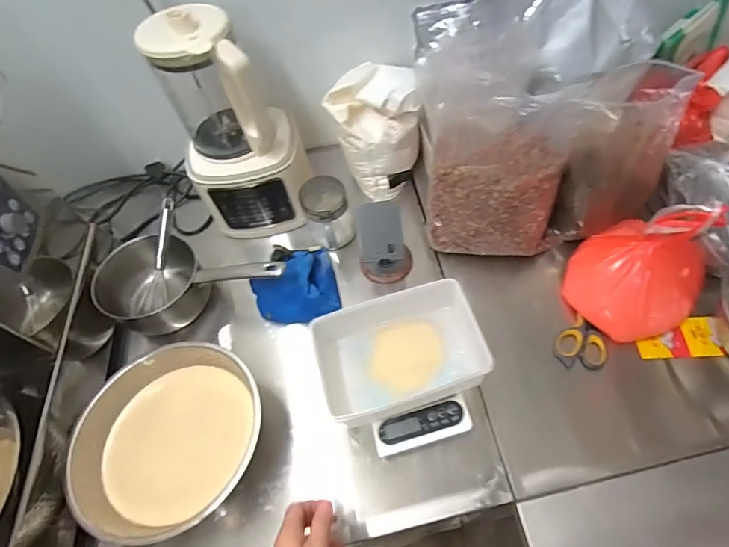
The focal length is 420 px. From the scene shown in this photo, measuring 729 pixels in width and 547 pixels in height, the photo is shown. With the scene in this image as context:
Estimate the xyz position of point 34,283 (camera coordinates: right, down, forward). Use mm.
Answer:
(-526, 16, 740)

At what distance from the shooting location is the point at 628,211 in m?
0.66

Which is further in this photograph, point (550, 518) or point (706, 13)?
point (706, 13)

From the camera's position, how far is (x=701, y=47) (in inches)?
29.39

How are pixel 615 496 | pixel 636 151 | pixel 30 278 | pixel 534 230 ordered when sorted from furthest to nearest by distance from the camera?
1. pixel 30 278
2. pixel 534 230
3. pixel 636 151
4. pixel 615 496

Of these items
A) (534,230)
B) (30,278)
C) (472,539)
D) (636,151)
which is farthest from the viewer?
(472,539)

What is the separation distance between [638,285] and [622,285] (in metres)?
0.02

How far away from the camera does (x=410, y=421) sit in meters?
0.58

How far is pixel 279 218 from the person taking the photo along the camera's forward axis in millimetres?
778

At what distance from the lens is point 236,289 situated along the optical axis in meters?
0.85

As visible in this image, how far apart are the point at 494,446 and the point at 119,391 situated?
21.04 inches

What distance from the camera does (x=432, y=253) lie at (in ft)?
2.47

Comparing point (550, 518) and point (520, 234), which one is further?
point (520, 234)

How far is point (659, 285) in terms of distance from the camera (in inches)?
22.96

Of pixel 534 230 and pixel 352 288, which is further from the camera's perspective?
pixel 352 288

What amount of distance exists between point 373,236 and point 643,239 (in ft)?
1.35

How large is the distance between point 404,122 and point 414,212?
0.556ft

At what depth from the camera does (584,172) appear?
24.21 inches

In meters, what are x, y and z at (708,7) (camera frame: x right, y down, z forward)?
(0.628, -0.487, 0.706)

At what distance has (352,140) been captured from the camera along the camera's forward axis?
2.504 feet

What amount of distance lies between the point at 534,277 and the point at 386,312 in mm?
331

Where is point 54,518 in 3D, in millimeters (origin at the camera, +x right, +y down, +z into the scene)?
(-423, 338, 630)

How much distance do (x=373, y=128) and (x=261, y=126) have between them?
0.21m
